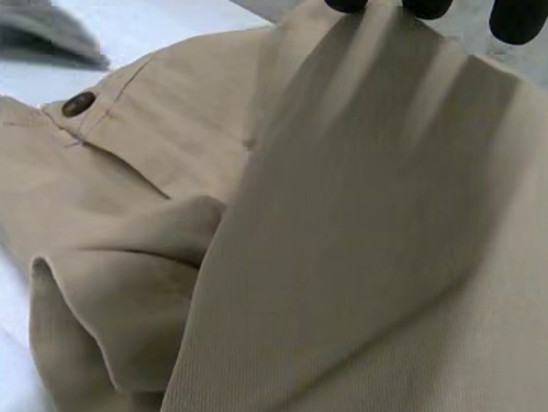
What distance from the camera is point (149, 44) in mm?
501

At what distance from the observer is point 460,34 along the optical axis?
24.38 inches

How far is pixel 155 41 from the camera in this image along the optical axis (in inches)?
20.19

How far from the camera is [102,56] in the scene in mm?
447

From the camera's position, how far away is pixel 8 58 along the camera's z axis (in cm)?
40.1
